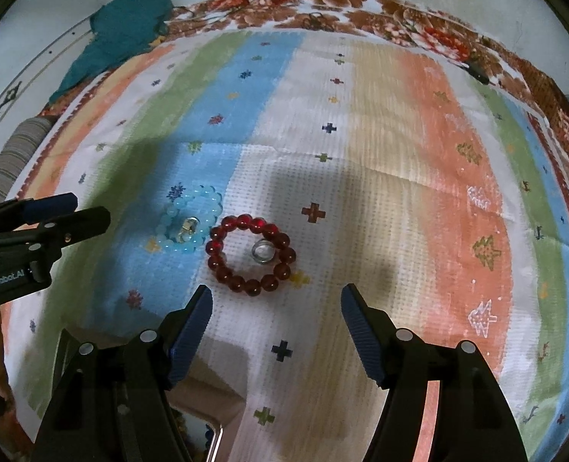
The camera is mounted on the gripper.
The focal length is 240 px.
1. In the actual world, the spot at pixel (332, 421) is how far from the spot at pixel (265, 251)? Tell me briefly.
About 14.8 cm apart.
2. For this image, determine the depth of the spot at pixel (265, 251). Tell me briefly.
18.9 cm.
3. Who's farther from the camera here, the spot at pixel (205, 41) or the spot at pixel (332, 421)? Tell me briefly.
Farther: the spot at pixel (205, 41)
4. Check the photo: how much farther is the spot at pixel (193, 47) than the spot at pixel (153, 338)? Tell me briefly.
Close to 32.2 cm.
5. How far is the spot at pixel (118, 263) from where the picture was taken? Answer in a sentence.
It's about 19.3 cm away.
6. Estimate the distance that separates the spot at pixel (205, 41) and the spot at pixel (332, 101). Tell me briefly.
roughly 39.8 cm
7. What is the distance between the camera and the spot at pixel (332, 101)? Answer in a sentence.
It's roughly 26.3 cm from the lens.
